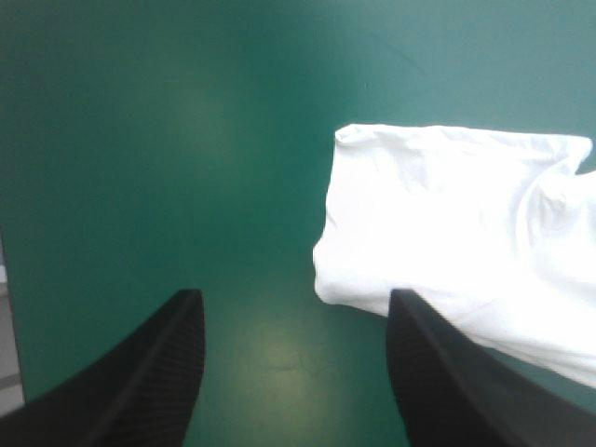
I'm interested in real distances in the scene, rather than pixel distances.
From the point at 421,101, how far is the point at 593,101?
0.361ft

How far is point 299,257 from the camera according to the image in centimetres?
35.9

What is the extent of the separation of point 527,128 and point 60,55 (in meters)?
0.434

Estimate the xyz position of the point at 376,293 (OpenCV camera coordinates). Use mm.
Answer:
(57, 64, 317)

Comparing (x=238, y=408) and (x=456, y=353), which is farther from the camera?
(x=238, y=408)

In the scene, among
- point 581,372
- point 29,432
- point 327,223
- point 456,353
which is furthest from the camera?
point 327,223

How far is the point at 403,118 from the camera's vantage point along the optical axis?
0.348 meters

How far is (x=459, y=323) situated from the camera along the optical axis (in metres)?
0.306

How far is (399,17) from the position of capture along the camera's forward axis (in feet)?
1.189

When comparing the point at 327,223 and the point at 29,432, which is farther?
the point at 327,223

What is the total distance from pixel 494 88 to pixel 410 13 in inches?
3.49

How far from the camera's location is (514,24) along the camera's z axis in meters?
0.333

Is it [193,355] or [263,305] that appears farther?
[263,305]

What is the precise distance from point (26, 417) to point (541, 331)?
29.4cm

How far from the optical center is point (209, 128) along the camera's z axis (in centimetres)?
40.3

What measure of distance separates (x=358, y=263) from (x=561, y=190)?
0.138 metres

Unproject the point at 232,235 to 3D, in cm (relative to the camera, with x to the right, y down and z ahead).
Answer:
(-5.1, 2.9, 38.1)

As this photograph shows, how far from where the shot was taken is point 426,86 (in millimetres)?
346

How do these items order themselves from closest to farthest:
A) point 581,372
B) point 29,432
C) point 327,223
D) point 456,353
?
point 29,432 < point 456,353 < point 581,372 < point 327,223

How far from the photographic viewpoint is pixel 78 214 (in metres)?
0.435

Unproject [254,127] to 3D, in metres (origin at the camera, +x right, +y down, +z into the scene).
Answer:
(-0.033, -0.062, 0.389)

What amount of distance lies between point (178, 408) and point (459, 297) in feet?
0.819

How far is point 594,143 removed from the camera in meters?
0.303
